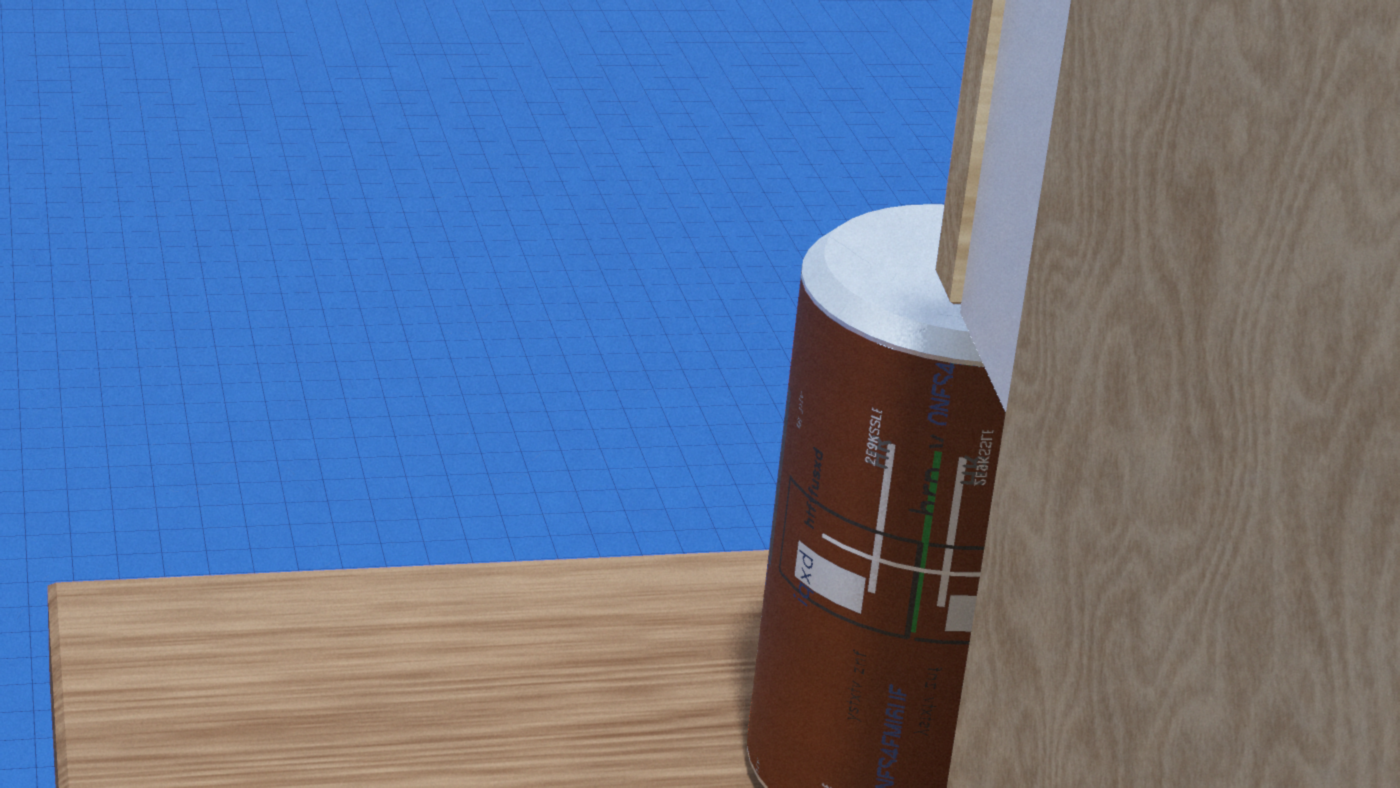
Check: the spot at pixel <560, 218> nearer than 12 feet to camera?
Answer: Yes.
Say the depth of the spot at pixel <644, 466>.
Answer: 7.7 feet.
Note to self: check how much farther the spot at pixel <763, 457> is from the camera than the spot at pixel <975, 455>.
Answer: 6.0 feet.
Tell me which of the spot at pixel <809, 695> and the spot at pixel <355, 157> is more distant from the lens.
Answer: The spot at pixel <355, 157>.
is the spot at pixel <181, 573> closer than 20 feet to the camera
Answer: Yes.
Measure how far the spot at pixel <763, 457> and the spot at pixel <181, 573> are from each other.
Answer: 1.7 feet.
